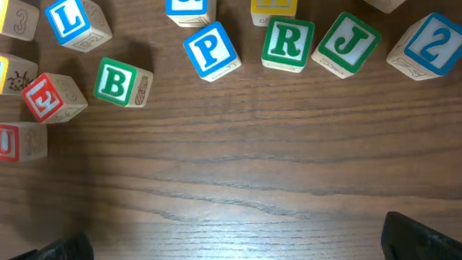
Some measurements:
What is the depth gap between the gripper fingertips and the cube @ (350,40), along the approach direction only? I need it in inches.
About 5 in
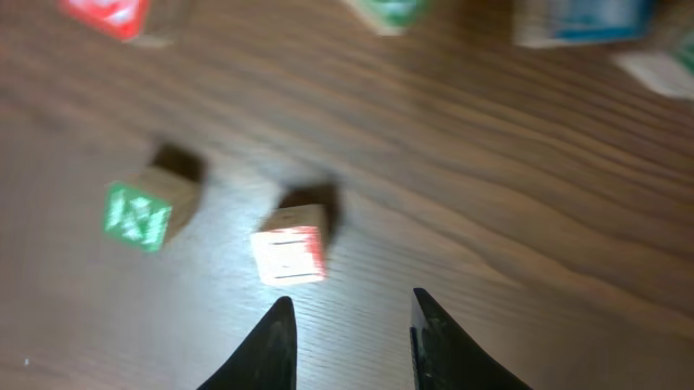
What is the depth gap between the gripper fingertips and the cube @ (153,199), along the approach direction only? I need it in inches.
About 3 in
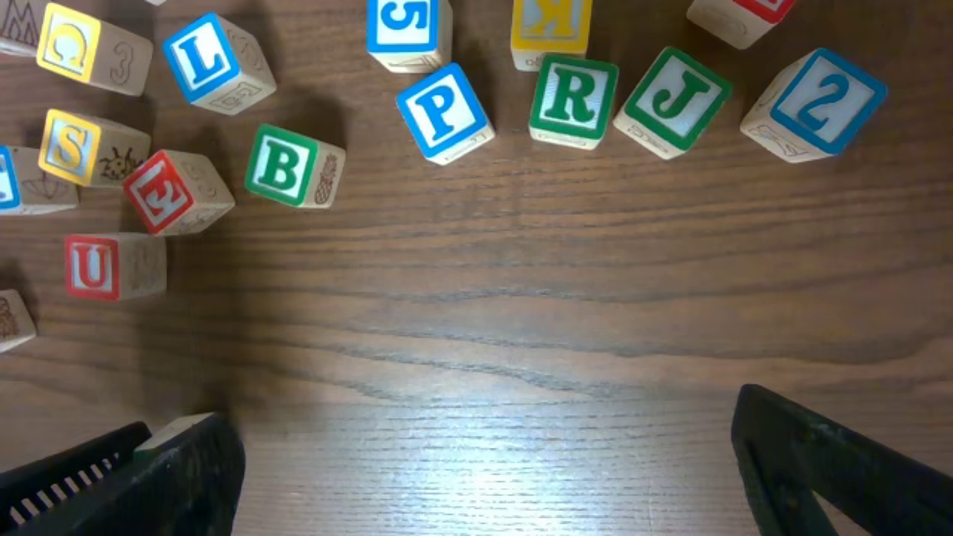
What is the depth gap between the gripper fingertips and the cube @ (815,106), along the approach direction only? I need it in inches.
About 4 in
